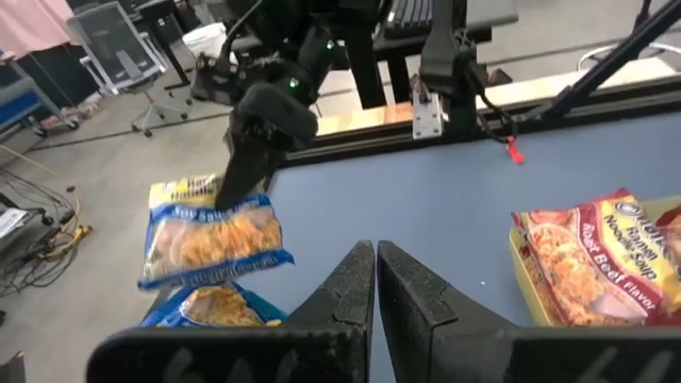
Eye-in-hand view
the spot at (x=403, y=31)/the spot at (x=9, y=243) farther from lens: the spot at (x=9, y=243)
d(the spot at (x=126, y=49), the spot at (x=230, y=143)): 3.74 m
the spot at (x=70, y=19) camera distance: 2.97 m
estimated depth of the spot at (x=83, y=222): 2.57 m
